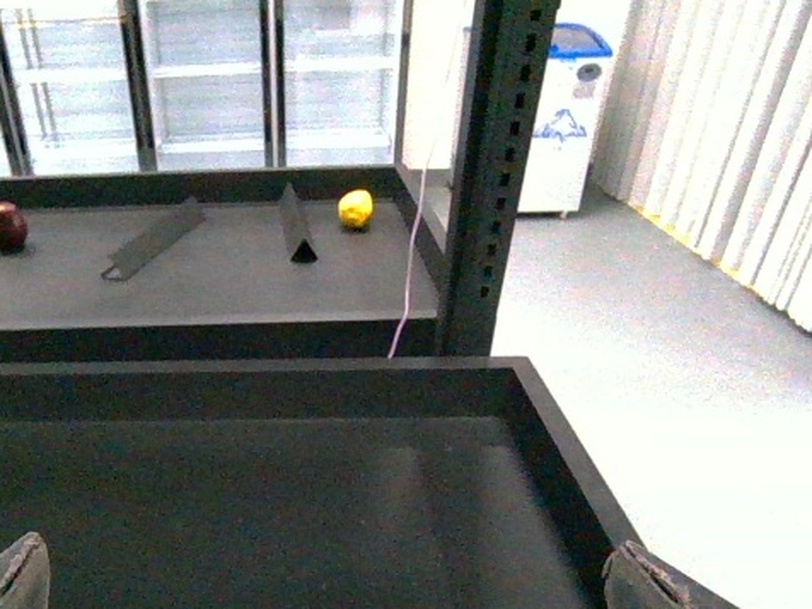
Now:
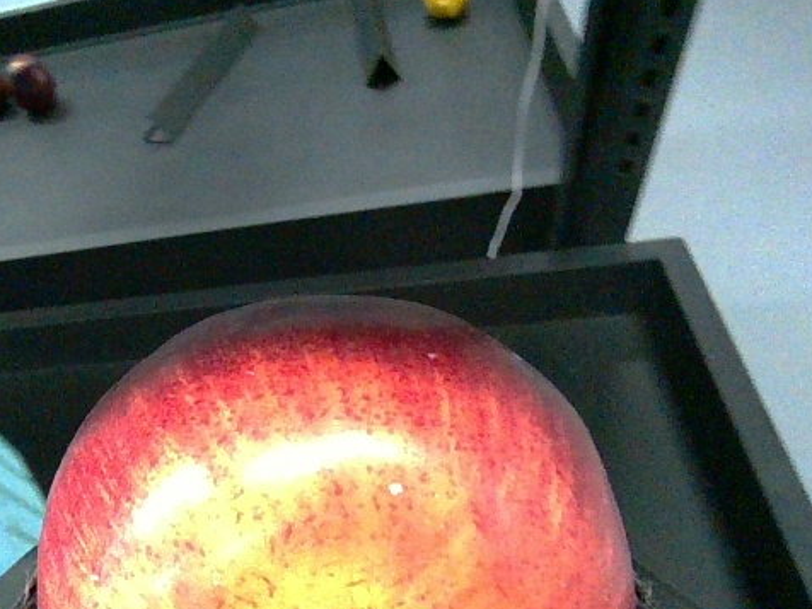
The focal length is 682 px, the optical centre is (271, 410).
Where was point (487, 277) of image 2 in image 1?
[383, 369]
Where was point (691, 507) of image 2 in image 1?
[543, 539]
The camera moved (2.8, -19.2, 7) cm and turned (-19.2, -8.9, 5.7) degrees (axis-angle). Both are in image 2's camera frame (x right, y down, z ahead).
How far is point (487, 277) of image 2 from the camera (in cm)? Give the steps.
Same point in image 1: (383, 369)
Lens distortion: small
Corrected for the turn = (383, 369) rotated by (19.2, 8.9, -5.7) degrees = (494, 100)
Shift in y = 100 - 277 = -177 px
Pixels from centre = 100 - 410 = -310 px
Depth = (focal length * move down - pixels from centre * move ahead) / shift = (682 * (-19.2) - (-310) * 7) / (-177) = (-13094.4 - (-2170)) / (-177) = -10924.4 / (-177) = 61.7 cm
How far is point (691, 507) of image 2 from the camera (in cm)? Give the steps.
Same point in image 1: (543, 539)
Lens distortion: small
Corrected for the turn = (543, 539) rotated by (19.2, 8.9, -5.7) degrees = (676, 273)
Shift in y = 273 - 507 = -234 px
Pixels from centre = 273 - 410 = -137 px
Depth = (focal length * move down - pixels from centre * move ahead) / shift = (682 * (-19.2) - (-137) * 7) / (-234) = (-13094.4 - (-959)) / (-234) = -12135.4 / (-234) = 51.9 cm
